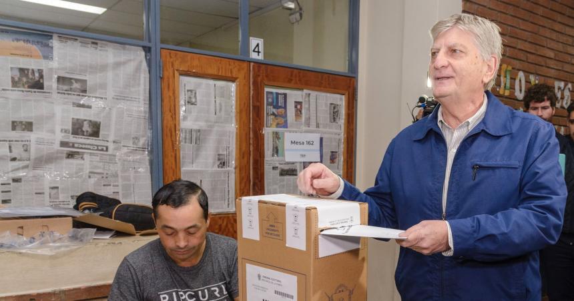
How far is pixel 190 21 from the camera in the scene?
2922mm

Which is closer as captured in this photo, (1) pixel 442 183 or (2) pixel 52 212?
(1) pixel 442 183

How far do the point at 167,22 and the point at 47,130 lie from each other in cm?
98

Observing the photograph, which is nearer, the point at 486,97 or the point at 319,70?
the point at 486,97

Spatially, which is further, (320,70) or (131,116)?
(320,70)

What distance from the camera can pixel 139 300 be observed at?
4.87 ft

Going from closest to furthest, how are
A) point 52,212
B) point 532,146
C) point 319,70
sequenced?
1. point 532,146
2. point 52,212
3. point 319,70

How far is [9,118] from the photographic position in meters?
2.24

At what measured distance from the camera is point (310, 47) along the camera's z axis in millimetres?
3482

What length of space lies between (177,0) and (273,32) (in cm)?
75

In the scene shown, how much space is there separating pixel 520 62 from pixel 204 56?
2.62m

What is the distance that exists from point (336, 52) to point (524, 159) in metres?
2.60

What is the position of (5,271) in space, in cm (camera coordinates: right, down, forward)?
(-103, 44, 155)

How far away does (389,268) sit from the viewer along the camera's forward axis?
3252mm

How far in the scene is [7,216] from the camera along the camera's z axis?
1.67 m

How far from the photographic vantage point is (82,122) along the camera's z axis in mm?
2430

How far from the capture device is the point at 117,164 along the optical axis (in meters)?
2.54

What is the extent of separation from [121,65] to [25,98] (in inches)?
21.3

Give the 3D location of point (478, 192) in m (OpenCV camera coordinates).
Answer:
(0.52, 0.11, 1.14)

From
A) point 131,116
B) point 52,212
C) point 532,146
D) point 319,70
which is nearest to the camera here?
point 532,146

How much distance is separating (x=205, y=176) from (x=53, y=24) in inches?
49.1

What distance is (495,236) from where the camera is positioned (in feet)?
3.24

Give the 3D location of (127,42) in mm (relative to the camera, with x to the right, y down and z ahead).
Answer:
(-957, -649, 2533)
